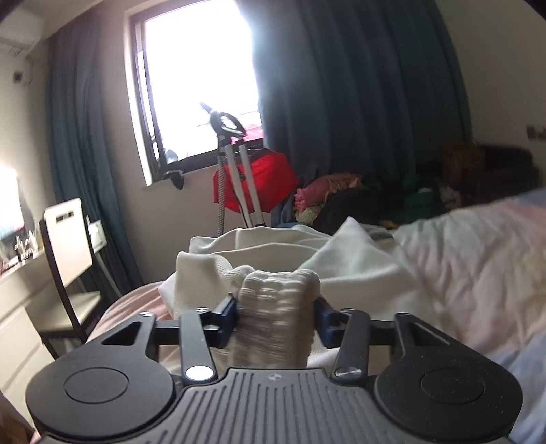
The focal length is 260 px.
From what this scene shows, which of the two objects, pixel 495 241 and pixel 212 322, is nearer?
pixel 212 322

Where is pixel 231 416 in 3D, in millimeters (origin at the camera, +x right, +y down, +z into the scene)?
(-10, 39, 45)

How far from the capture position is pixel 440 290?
30.8cm

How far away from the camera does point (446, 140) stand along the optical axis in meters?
1.419

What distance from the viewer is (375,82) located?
4.184 feet

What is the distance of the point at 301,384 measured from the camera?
5.6 centimetres

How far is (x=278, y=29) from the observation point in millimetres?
1138

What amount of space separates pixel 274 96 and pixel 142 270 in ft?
4.700

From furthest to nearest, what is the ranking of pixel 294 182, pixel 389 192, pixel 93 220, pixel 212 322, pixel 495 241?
pixel 93 220 > pixel 294 182 > pixel 389 192 > pixel 495 241 > pixel 212 322

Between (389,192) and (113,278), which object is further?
(113,278)

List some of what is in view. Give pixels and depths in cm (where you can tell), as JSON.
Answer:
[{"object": "cream sweater", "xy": [273, 252]}, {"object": "bed", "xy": [477, 260], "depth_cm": 33.9}]

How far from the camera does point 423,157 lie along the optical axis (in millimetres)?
1447

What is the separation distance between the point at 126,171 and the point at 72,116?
61.2 cm

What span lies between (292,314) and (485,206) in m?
0.674

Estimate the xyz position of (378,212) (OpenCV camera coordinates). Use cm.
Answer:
(39.2, -9.3, 92.8)

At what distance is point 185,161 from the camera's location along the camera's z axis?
4.975 feet

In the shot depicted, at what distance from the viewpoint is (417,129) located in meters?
1.391

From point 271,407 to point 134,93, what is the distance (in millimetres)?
1921
